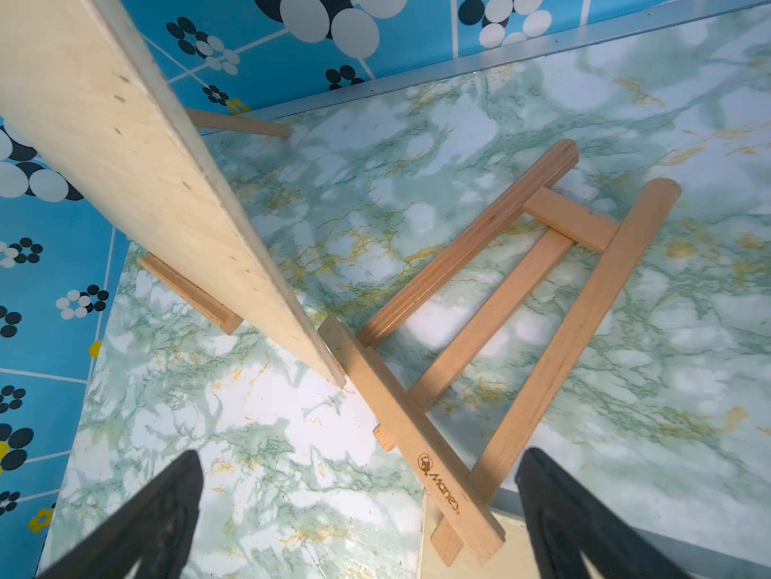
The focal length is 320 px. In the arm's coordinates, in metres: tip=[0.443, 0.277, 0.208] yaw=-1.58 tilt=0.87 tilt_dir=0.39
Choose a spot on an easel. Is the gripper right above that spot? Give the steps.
Easel: at (460, 489)
Spot straight below the gripper: (455, 424)
Offset right in the picture ~ 0.009 m
Offset up in the picture ~ -0.031 m
Picture right, in the arm's axes = (cos(yaw), sin(yaw)) = (cos(-1.58), sin(-1.58)) = (-0.009, -1.000)
Picture up, in the arm's axes = (-sin(yaw), cos(yaw)) = (1.000, -0.009)
Move = offset right * picture right + offset up * picture up = 0.009 * (-0.009, -1.000) + (-0.031) * (1.000, -0.009) = (-0.031, -0.009) m
New position = tip + move = (0.443, 0.277) + (-0.031, -0.009) = (0.412, 0.268) m
Distance to move = sqrt((-0.031)**2 + (-0.009)**2) = 0.032 m
Lined up (within 0.02 m)? 0.032 >= 0.02, so no
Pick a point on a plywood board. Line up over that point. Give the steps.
Plywood board: at (56, 61)
Spot straight below the gripper: (455, 424)
Offset right in the picture ~ -0.096 m
Offset up in the picture ~ 0.129 m
Picture right, in the arm's axes = (cos(yaw), sin(yaw)) = (cos(-1.58), sin(-1.58)) = (-0.009, -1.000)
Picture up, in the arm's axes = (-sin(yaw), cos(yaw)) = (1.000, -0.009)
Move = offset right * picture right + offset up * picture up = -0.096 * (-0.009, -1.000) + 0.129 * (1.000, -0.009) = (0.130, 0.095) m
New position = tip + move = (0.443, 0.277) + (0.130, 0.095) = (0.573, 0.372) m
Distance to move = sqrt(0.130**2 + 0.095**2) = 0.161 m
Lined up before the move (within 0.02 m)? 0.161 >= 0.02, so no
